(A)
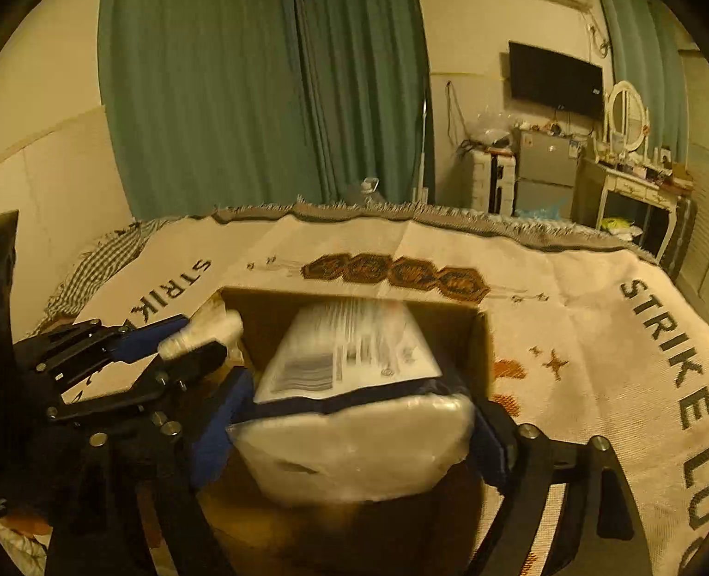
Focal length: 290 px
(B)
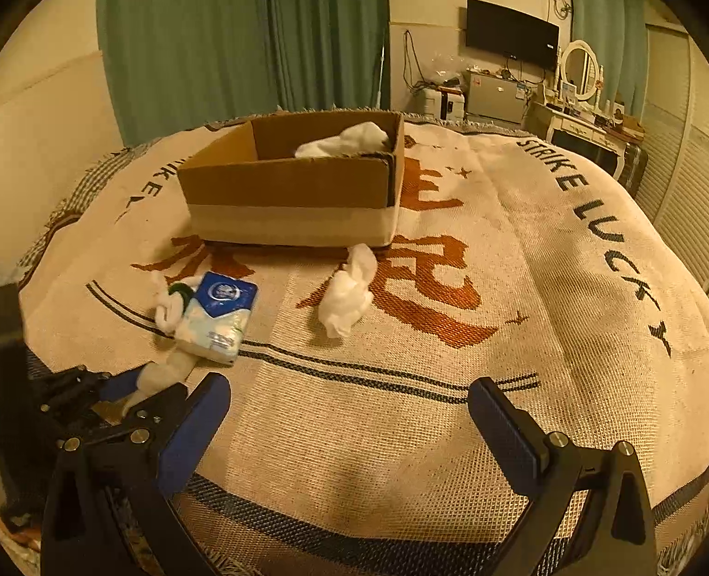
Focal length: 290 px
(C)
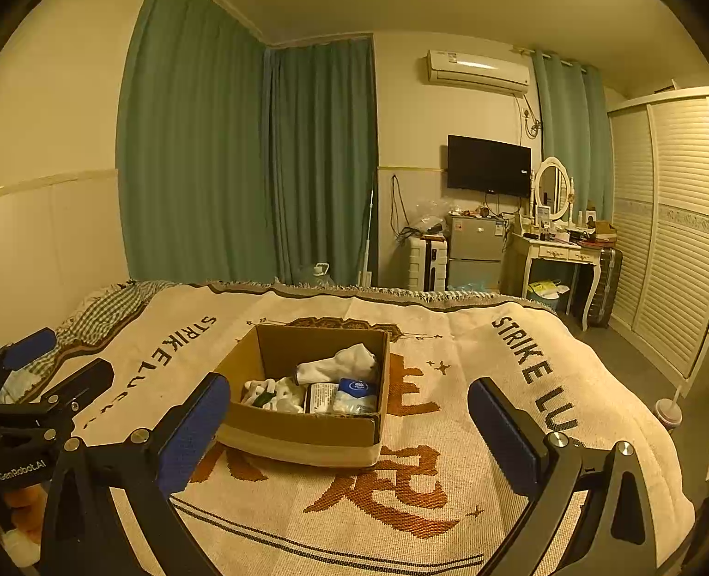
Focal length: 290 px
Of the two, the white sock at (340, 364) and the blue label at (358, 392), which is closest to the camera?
The blue label is the nearer one.
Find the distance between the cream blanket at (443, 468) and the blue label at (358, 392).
Approximately 152 mm.
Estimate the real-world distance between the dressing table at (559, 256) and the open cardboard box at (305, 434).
Just about 2162 mm.
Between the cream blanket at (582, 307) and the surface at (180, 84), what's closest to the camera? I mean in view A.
Looks like the cream blanket at (582, 307).
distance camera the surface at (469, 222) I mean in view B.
Maybe 315 mm.
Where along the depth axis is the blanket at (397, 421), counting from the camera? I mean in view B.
Roughly 174 mm.
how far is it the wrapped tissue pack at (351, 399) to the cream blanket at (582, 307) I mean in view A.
About 350 mm, straight-line.
